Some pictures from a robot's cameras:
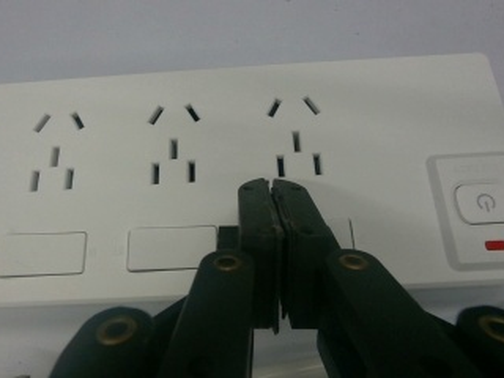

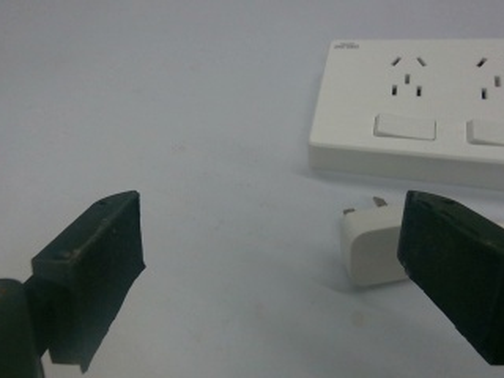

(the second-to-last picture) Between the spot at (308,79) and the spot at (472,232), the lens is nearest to the spot at (472,232).
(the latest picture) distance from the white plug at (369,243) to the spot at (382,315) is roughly four centimetres
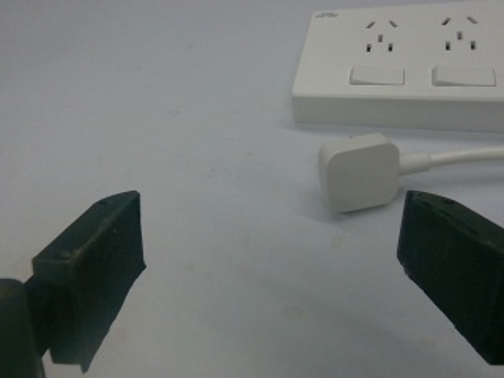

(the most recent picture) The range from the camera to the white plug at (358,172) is seventeen centimetres.
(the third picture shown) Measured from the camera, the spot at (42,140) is twenty-seven centimetres away.
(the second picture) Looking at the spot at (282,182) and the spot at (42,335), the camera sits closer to the spot at (42,335).
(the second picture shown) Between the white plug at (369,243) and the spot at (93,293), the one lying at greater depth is the white plug at (369,243).
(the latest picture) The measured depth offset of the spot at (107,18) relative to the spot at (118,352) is nineteen centimetres.
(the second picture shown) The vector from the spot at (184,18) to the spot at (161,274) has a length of twenty-four centimetres.
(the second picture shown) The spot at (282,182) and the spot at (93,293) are fifteen centimetres apart.
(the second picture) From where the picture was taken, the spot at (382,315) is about sixteen centimetres away.
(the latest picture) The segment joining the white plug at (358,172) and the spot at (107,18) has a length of thirty-four centimetres.
